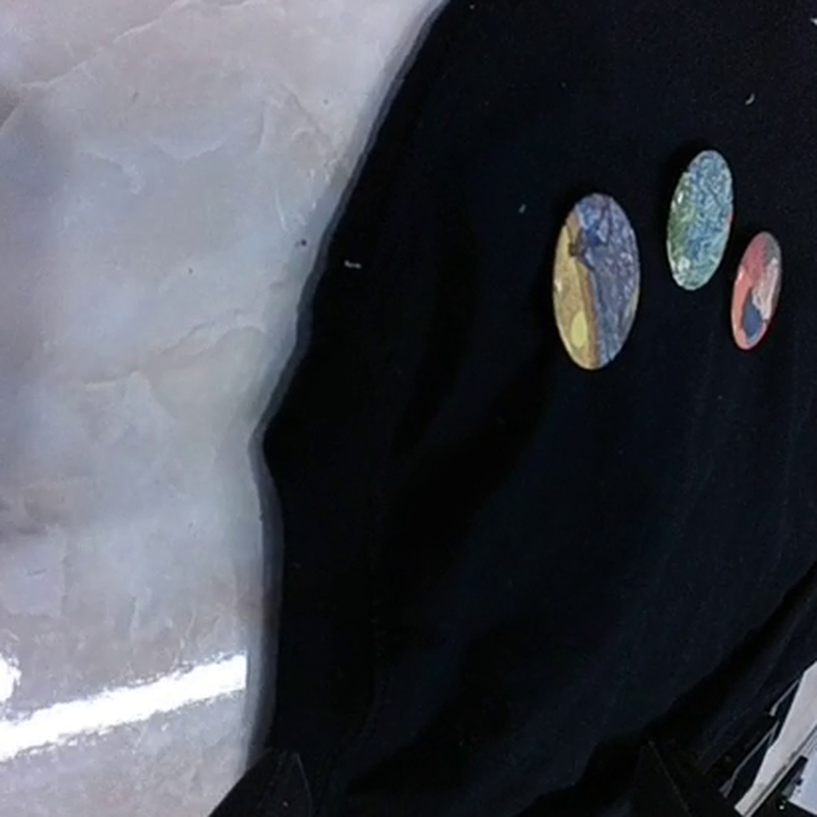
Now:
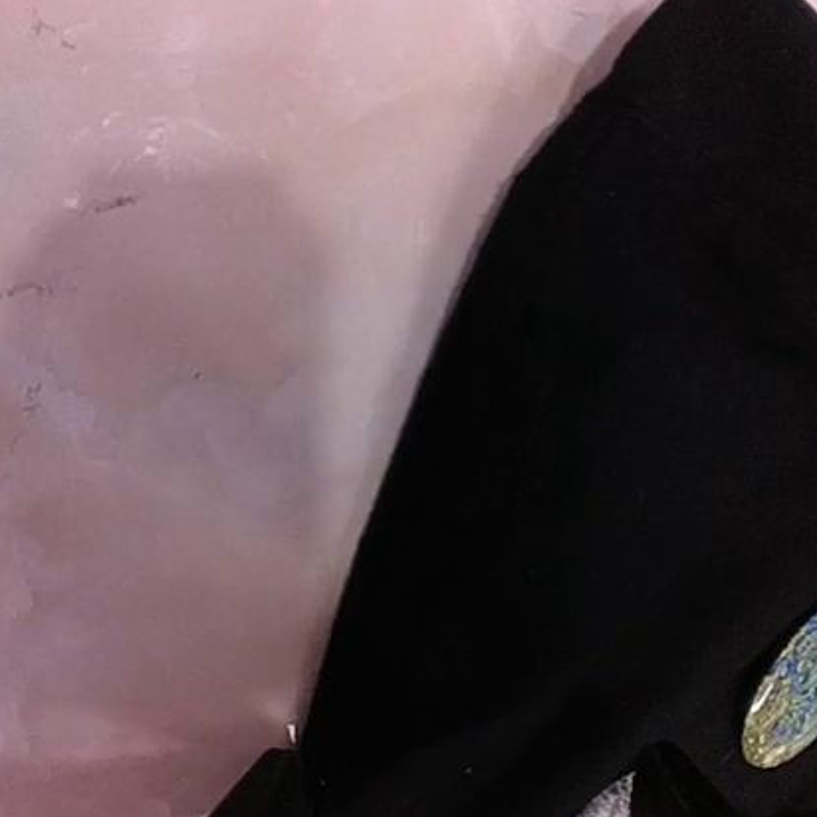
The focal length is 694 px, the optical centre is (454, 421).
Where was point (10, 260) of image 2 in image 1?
out of view
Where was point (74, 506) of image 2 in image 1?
out of view
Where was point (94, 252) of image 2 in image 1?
out of view
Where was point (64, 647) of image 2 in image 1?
out of view
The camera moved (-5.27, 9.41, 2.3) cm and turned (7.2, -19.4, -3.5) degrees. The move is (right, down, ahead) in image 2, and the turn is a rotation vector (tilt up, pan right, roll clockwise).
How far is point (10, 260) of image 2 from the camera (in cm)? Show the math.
Same point in image 1: out of view, so can't triangulate
Estimated depth ≈ 6.8 cm
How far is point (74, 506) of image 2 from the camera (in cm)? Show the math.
Same point in image 1: out of view, so can't triangulate
Estimated depth ≈ 7.6 cm
